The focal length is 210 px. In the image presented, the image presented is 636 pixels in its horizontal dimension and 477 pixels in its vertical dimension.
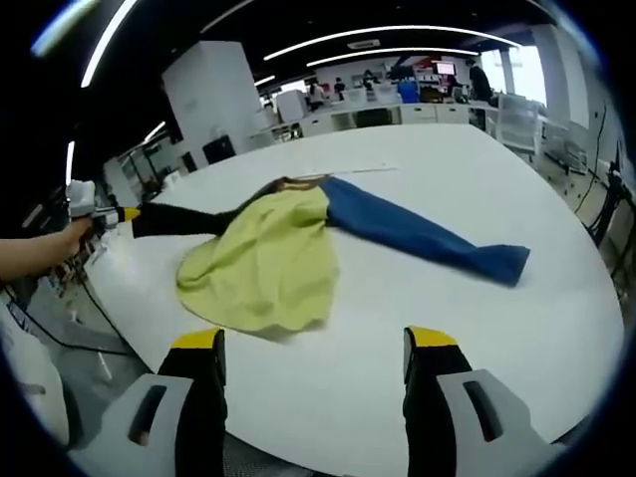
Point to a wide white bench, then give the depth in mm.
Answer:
(468,329), 158 mm

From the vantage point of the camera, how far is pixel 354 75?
14.643ft

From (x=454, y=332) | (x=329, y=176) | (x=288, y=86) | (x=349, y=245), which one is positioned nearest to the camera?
(x=454, y=332)

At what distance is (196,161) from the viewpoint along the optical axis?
297.4 centimetres

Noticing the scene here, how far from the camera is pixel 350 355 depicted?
0.591 feet

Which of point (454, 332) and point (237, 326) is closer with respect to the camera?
point (454, 332)

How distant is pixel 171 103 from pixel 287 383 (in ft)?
12.987

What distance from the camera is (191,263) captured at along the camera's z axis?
335 millimetres

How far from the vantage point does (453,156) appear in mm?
470

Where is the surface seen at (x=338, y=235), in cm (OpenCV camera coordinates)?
(3.2, -0.5, 33.0)

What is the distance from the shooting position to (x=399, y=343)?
175 mm

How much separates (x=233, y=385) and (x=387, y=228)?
28.7 cm

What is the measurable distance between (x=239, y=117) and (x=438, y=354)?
3.420m

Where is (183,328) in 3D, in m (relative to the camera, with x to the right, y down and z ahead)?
(-0.200, 0.135, 0.250)

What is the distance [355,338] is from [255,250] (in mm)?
213

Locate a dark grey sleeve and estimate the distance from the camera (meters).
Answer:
[183,219], 0.400 meters

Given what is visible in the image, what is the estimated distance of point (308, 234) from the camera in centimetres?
34.2

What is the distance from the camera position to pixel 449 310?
0.183 m

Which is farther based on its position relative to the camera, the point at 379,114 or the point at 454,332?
the point at 379,114

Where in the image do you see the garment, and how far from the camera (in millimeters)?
[268,264], 296 millimeters
